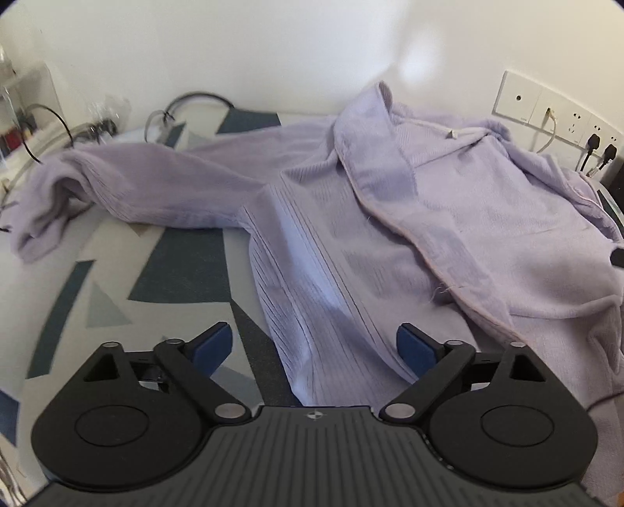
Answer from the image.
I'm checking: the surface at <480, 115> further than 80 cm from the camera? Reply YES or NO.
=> NO.
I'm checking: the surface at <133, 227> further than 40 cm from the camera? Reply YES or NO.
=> NO.
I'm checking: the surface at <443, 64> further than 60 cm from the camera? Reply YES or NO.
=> NO.
